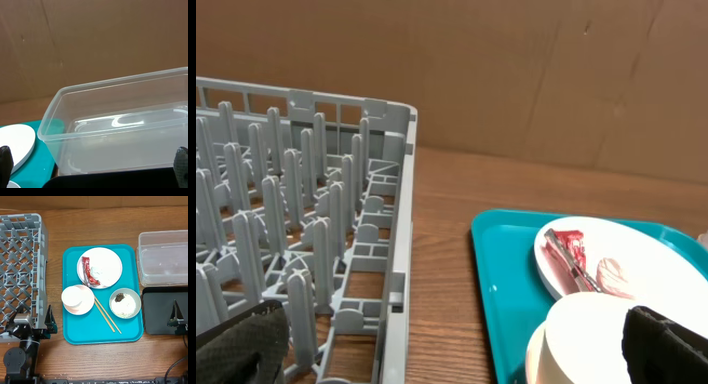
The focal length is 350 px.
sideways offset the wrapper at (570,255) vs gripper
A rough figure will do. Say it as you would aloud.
Right: eleven centimetres.
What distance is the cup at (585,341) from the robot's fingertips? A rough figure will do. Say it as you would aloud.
Thirteen centimetres.
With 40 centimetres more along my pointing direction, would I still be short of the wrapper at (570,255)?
No.
